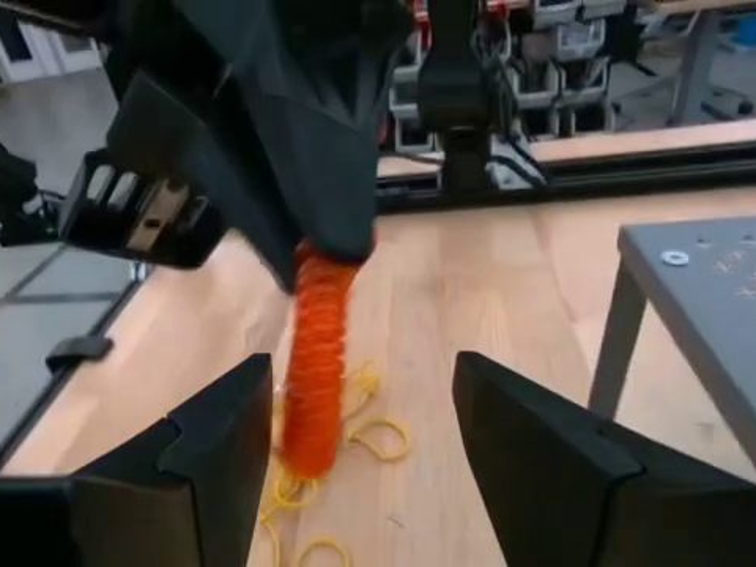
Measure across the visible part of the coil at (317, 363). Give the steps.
Real size ≈ 1.1 cm
Edge pixels: (289, 360), (343, 367)
Size in pixels = sqrt((343 - 289)^2 + (367 - 360)^2) = 54 px
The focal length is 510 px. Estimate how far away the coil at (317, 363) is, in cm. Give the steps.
Distance = focal length * real size / size in pixels = 510 * 1.1 / 54 = 10.4 cm
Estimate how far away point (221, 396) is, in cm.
8.1
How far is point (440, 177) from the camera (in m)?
0.586
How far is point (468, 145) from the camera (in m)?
0.552
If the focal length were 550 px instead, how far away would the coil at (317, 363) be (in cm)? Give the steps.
Distance = focal length * real size / size in pixels = 550 * 1.1 / 54 = 11.2 cm
